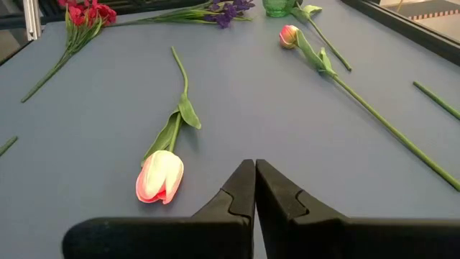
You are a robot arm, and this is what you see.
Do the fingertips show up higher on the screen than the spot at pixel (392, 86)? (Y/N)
N.
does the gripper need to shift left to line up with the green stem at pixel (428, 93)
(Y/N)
N.
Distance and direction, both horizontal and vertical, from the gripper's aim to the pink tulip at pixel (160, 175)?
Left: 7.2 cm; down: 4.7 cm.
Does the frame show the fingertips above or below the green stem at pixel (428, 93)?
Below.
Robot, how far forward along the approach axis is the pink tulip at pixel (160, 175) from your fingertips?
~6.9 cm.
